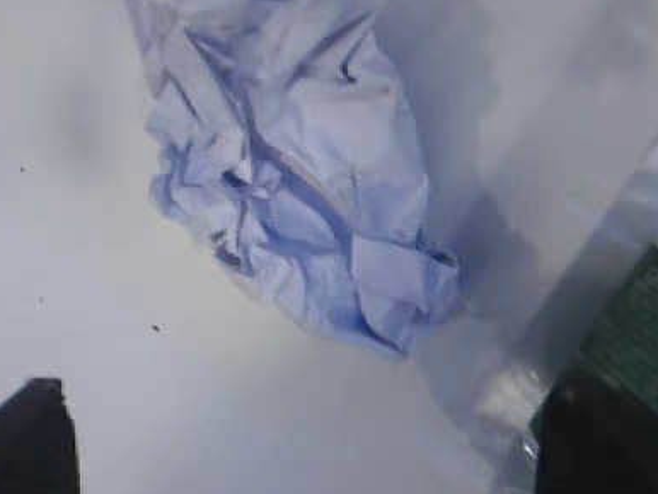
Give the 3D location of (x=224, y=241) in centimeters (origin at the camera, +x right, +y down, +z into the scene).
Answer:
(-2.3, -0.1, 18.0)

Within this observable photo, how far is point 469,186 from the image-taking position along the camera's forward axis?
8.78 inches

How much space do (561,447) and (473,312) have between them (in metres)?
0.121

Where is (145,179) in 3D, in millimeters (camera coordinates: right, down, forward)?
(-50, -18, 228)

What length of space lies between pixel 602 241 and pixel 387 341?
72mm

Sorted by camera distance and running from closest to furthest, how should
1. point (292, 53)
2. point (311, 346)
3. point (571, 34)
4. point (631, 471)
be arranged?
point (631, 471), point (292, 53), point (571, 34), point (311, 346)

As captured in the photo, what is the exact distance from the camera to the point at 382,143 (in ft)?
0.623

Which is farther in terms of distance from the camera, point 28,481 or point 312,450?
point 312,450

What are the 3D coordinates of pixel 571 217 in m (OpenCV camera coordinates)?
(0.064, -0.008, 0.223)

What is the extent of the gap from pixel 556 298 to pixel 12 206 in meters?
0.151

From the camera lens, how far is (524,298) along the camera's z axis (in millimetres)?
229

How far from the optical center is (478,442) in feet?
0.786

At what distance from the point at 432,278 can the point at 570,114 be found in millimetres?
62

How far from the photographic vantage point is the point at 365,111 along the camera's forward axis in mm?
185

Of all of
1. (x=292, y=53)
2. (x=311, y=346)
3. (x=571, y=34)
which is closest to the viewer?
(x=292, y=53)

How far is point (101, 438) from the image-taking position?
246mm

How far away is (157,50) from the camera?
0.169 metres

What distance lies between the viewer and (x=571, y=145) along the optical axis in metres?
0.219

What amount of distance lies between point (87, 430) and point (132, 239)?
5.9 centimetres

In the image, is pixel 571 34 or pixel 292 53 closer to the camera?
pixel 292 53

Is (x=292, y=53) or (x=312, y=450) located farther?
(x=312, y=450)

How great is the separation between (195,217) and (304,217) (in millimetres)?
25

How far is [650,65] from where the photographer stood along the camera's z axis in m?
0.213
